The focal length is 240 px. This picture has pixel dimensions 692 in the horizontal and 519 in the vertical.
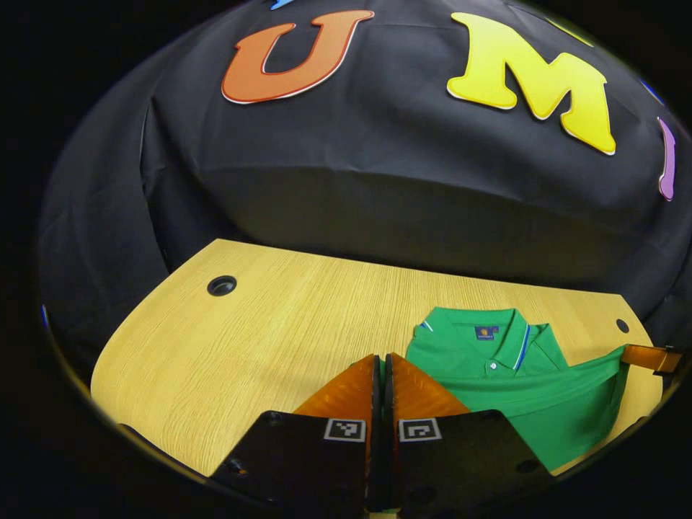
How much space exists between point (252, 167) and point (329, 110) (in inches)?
6.53

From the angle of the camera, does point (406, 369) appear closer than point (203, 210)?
Yes

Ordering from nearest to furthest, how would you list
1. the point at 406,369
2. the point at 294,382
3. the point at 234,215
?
the point at 406,369 → the point at 294,382 → the point at 234,215

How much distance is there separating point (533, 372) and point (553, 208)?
281 mm

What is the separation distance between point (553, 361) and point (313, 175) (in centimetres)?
45.6

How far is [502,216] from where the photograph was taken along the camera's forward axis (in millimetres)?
284

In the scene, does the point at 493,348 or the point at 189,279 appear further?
the point at 189,279

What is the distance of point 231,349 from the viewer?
9.24 inches

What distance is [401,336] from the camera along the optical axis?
10.05 inches

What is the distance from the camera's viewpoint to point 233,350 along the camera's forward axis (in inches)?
9.20

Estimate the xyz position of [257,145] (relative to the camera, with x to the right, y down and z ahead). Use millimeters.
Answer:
(-157, -214, 324)

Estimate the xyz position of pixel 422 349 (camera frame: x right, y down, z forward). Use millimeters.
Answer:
(82, 114, 229)

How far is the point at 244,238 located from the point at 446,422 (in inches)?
19.13

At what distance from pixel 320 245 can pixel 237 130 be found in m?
0.29

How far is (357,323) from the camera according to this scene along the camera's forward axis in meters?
0.28

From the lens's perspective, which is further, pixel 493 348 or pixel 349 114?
pixel 349 114

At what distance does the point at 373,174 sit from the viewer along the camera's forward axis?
0.31 meters

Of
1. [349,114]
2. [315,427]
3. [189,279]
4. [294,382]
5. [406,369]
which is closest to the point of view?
[315,427]

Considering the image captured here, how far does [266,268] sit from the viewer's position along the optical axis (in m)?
0.38

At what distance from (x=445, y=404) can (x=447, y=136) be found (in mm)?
329

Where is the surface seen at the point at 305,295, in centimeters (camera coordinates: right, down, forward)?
(-5.9, 5.7, 32.2)

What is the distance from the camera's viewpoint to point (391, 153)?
11.24 inches

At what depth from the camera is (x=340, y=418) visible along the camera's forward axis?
0.08 meters
